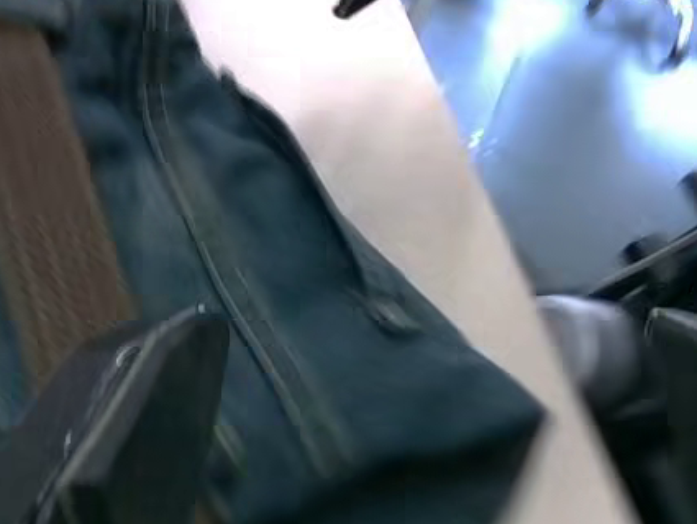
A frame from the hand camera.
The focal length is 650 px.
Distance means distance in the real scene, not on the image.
The Euclidean distance from pixel (289, 99) to pixel (464, 401) measures 16 cm.
From the lens, pixel (128, 73) is about 26 cm away.
Pixel (473, 403) has a depth from the camera of 20 cm.
The depth of pixel (289, 99) is 29 cm.
Pixel (540, 372) lies at a distance from pixel (473, 403) of about 4 cm.
The camera sees pixel (243, 293) at a depth of 21 cm.
Pixel (464, 401) has a depth from the camera of 20 cm.
